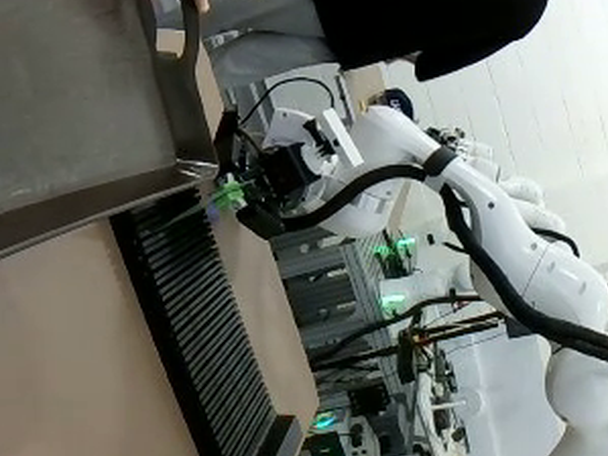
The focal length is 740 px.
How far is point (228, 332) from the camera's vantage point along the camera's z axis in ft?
2.668

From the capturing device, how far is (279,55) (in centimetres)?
190.8

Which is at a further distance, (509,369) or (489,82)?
(489,82)

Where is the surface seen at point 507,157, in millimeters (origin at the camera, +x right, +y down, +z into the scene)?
(1113, -405, 3970)

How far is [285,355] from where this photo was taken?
1.014 meters

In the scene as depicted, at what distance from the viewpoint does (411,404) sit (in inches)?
104.49

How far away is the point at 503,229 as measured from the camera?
86.8cm

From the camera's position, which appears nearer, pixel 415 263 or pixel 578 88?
pixel 415 263

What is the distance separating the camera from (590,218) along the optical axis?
395.8 centimetres

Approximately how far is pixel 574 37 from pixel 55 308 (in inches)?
148.94

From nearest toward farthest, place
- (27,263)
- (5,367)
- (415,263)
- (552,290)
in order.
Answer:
1. (5,367)
2. (27,263)
3. (552,290)
4. (415,263)

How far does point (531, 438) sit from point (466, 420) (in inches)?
10.39

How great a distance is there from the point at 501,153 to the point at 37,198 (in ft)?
12.431

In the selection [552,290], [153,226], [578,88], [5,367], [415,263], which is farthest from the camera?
[578,88]

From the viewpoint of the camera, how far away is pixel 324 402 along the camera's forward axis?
9.174 ft

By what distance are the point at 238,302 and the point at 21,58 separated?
0.535 m

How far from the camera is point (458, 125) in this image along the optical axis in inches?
156.56

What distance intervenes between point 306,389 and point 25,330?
62.2cm

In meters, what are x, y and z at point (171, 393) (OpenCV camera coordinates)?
(-0.129, 0.157, 0.690)

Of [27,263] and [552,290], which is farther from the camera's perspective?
[552,290]

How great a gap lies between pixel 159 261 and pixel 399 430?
7.487 feet

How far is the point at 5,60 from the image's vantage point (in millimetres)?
397

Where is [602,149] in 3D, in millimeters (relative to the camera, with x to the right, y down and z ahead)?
(1644, -471, 3867)
